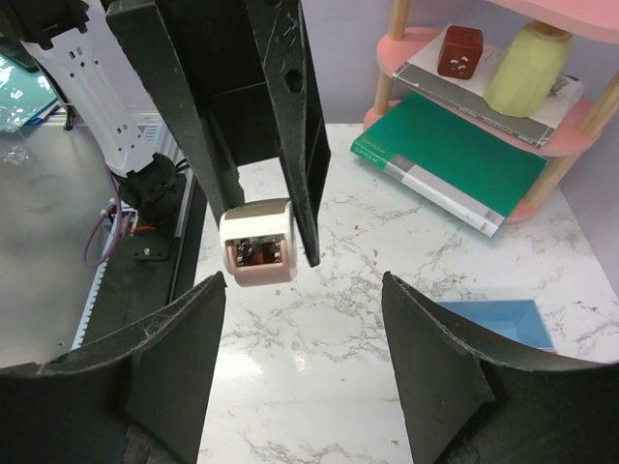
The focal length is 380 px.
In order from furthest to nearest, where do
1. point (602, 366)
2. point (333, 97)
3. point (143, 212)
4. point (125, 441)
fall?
point (333, 97) → point (143, 212) → point (125, 441) → point (602, 366)

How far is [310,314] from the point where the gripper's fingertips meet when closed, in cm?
46.2

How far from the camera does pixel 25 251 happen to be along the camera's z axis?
65.3 cm

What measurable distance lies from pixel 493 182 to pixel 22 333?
2.750 feet

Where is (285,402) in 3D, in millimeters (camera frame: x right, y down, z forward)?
(-31, 236, 524)

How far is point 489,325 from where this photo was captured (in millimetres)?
587

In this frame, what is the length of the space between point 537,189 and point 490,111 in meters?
0.188

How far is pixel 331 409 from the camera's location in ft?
1.703

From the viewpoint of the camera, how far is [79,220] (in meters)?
0.692

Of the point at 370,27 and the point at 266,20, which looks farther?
the point at 370,27

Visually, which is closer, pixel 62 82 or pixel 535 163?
pixel 62 82

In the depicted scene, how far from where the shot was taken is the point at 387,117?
2.602ft

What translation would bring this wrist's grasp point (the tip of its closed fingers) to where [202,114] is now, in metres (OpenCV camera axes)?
(-0.046, -0.074, 0.021)

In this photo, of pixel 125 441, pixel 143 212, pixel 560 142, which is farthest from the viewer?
pixel 143 212

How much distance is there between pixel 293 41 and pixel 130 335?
0.126 m

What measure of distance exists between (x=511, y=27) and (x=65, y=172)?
92.3cm

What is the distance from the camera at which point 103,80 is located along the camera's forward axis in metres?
0.481

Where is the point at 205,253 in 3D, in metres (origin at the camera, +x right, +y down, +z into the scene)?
(-0.178, 0.037, 0.660)

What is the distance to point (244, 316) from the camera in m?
0.595

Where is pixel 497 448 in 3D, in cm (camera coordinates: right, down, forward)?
(3.3, 3.8, 6.6)

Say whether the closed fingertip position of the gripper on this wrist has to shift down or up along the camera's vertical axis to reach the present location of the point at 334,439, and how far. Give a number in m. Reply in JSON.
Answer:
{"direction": "down", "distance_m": 0.253}

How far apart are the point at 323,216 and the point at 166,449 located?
0.628 m

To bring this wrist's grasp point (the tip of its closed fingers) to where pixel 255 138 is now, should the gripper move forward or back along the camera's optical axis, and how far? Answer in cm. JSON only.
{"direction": "forward", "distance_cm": 6.3}

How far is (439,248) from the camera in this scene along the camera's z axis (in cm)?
66.9

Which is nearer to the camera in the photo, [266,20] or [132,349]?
[132,349]

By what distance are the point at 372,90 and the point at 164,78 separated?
0.766 meters

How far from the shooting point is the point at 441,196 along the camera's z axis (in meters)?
0.680
